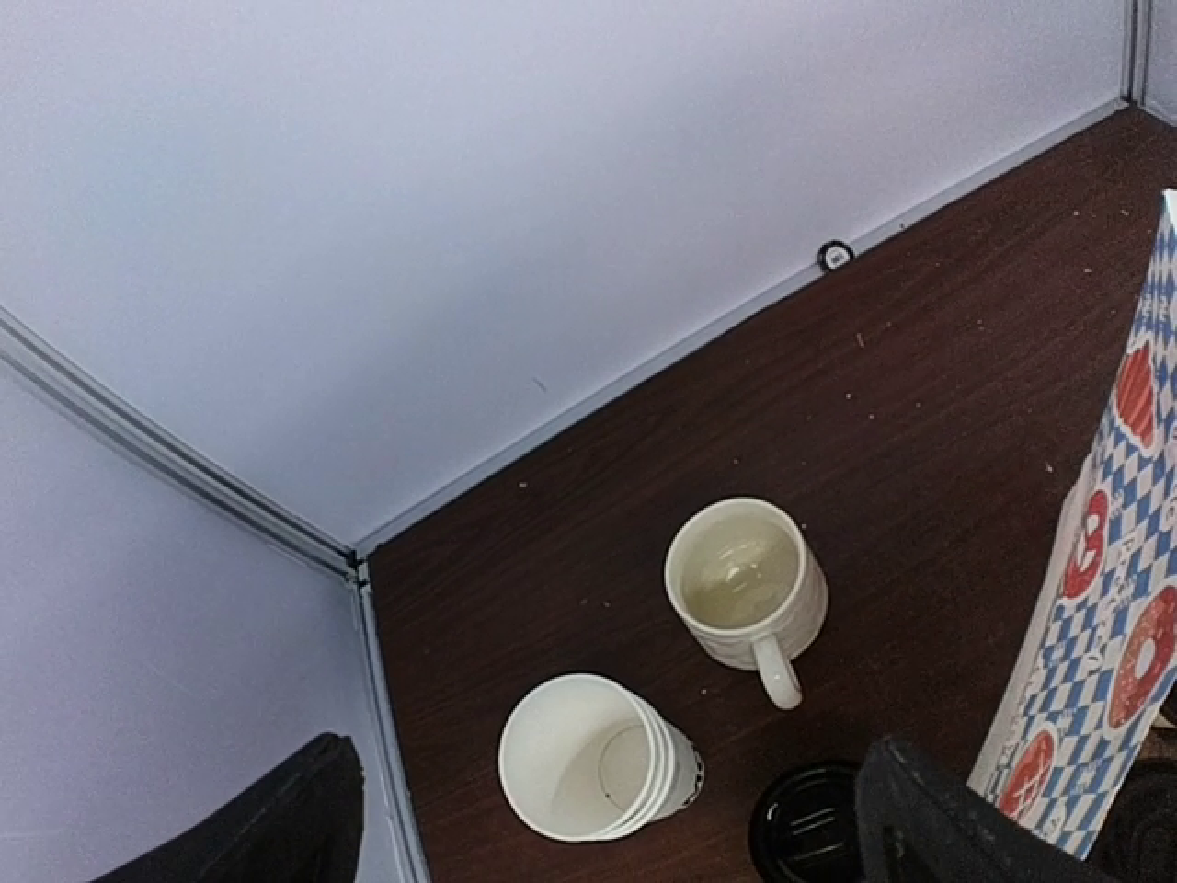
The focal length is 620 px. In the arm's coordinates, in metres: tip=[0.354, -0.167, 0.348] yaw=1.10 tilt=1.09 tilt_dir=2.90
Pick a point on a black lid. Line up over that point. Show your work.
Black lid: pixel (802, 837)
Going straight down, the gripper lands at: (809, 813)
Error right in the image ≈ -0.005 m
Error up in the image ≈ -0.014 m
Image right, in the arm's axes = (cos(yaw), sin(yaw)) = (cos(1.10), sin(1.10)) = (0.454, 0.891)
Image up, in the arm's axes = (-sin(yaw), cos(yaw)) = (-0.891, 0.454)
Move = error right × image right + error up × image up = -0.005 × (0.454, 0.891) + (-0.014) × (-0.891, 0.454) = (0.010, -0.011) m
Goal = tip + move = (0.354, -0.167) + (0.010, -0.011) = (0.364, -0.178) m
Distance to move = √(0.010² + (-0.011)²) = 0.015 m
Lined up before the move (within 0.02 m)? 0.015 < 0.02, so yes
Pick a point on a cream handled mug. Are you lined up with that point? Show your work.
Cream handled mug: pixel (745, 580)
Going straight down, the gripper lands at: (809, 813)
Error right in the image ≈ -0.033 m
Error up in the image ≈ 0.175 m
Image right, in the arm's axes = (cos(yaw), sin(yaw)) = (cos(1.10), sin(1.10)) = (0.454, 0.891)
Image up, in the arm's axes = (-sin(yaw), cos(yaw)) = (-0.891, 0.454)
Move = error right × image right + error up × image up = -0.033 × (0.454, 0.891) + 0.175 × (-0.891, 0.454) = (-0.171, 0.050) m
Goal = tip + move = (0.354, -0.167) + (-0.171, 0.050) = (0.183, -0.117) m
Distance to move = √((-0.171)² + 0.050²) = 0.178 m
Lined up (within 0.02 m)? 0.178 ≥ 0.02, so no
